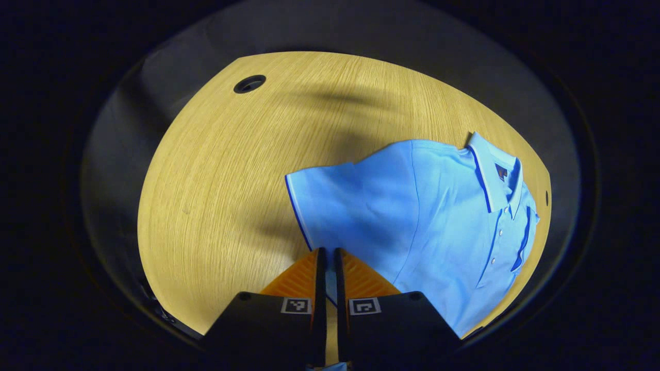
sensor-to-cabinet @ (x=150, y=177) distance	No cabinet visible.
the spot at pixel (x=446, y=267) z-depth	12.2 centimetres.
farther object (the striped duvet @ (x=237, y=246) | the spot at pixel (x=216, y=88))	Can't see any striped duvet.
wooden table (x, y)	(x=221, y=169)
